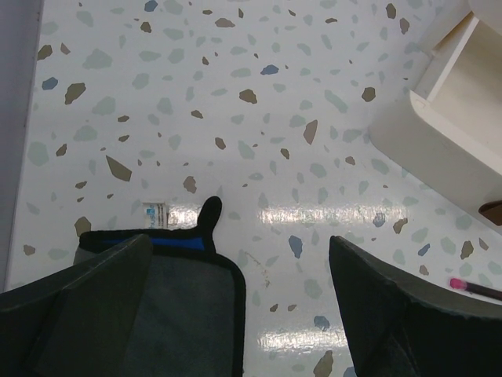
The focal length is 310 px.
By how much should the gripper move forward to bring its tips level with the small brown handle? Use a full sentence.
The along-axis distance from the fingertips to the small brown handle works out to 8.7 cm.
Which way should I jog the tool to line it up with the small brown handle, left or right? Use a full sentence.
In this image, the small brown handle sits on the gripper's right.
